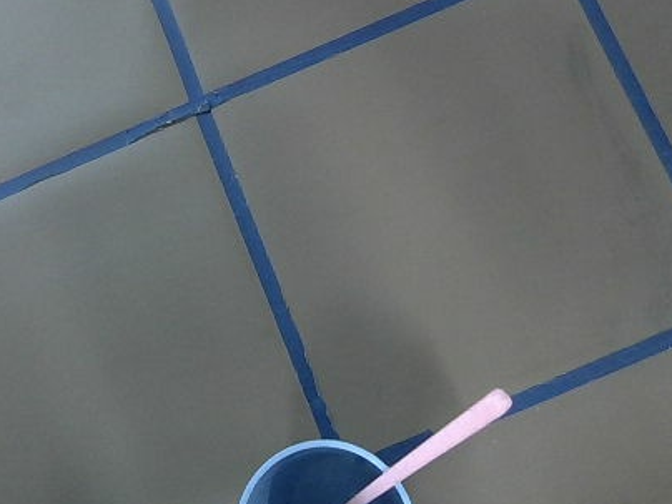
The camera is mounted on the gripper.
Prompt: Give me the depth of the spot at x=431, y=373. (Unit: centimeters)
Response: 44.3 cm

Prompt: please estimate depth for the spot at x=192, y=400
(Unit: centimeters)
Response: 44.9 cm

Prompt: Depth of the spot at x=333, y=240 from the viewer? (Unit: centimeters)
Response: 46.0 cm

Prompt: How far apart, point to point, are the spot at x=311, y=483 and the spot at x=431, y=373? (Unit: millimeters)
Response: 92 mm

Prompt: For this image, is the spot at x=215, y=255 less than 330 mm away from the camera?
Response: Nope

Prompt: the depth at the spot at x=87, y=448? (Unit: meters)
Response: 0.447 m

